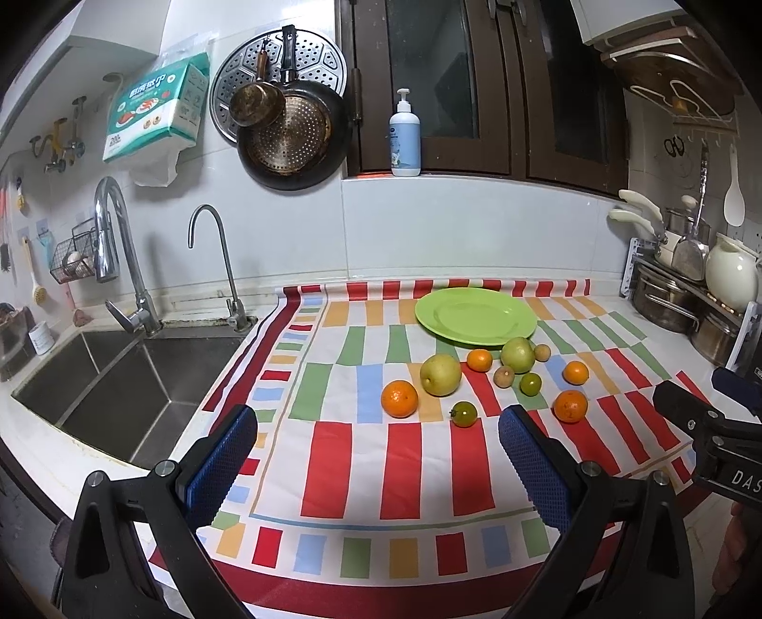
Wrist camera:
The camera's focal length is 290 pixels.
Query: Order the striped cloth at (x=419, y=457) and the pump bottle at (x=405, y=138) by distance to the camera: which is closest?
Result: the striped cloth
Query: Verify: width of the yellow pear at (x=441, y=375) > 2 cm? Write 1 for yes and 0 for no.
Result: 1
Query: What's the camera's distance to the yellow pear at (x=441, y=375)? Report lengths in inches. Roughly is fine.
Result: about 13 in
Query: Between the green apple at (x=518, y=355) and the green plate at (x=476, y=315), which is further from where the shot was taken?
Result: the green plate
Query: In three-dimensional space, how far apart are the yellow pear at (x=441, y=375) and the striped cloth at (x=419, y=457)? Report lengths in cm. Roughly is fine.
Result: about 10 cm
